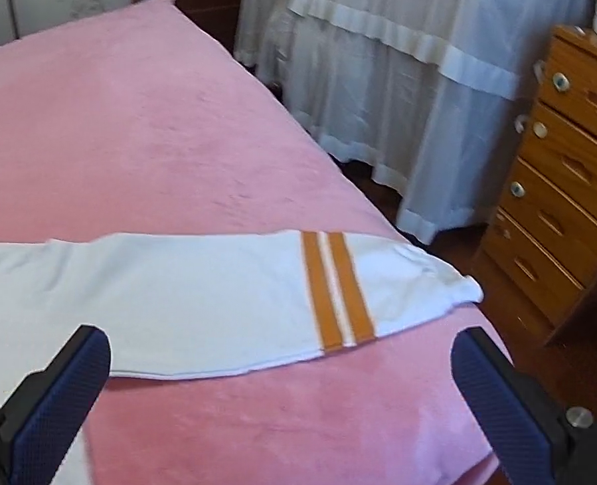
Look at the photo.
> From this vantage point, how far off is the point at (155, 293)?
37.4 cm
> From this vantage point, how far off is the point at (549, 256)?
88.4 cm
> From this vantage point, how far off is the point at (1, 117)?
60.8 cm
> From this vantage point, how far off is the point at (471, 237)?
123.6 cm
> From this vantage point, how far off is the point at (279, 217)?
47.5 cm
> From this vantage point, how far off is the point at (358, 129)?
128.8 cm
